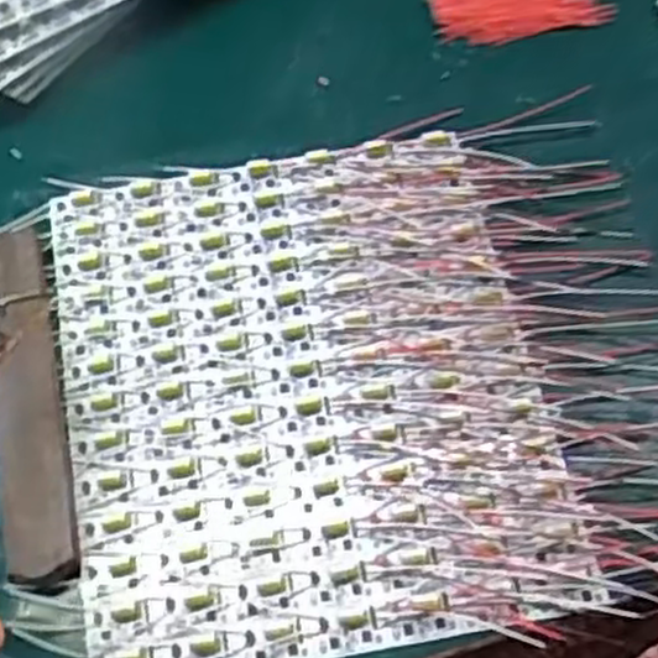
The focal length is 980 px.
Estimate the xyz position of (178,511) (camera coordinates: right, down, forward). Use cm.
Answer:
(-7.4, 9.0, 47.6)

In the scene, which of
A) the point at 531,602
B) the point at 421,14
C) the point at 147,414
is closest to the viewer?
the point at 531,602

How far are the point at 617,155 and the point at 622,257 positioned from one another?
72 millimetres

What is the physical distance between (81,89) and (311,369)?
0.764 ft

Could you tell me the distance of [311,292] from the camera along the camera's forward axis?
54.0cm

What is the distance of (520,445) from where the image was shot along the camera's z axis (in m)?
0.49

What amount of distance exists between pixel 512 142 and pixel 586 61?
3.10 inches

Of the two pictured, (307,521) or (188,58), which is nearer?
(307,521)

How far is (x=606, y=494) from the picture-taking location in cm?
48.4

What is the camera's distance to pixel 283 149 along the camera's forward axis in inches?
23.35

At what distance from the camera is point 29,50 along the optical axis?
0.59m

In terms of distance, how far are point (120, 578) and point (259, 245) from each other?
20.2 cm

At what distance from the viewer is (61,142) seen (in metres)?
0.60

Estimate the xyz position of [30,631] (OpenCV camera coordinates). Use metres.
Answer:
(-0.139, 0.141, 0.442)

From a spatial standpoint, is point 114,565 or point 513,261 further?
point 513,261

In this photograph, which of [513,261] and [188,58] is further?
[188,58]

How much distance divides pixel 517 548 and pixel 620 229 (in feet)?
0.66

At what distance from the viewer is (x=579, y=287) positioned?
1.783ft

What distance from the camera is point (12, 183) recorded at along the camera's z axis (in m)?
0.58

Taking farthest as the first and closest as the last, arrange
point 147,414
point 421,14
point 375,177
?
1. point 421,14
2. point 375,177
3. point 147,414

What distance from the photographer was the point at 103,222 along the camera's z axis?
1.849 feet

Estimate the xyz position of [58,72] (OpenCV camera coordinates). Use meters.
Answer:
(-0.163, -0.154, 0.597)

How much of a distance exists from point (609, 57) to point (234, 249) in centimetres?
26.3
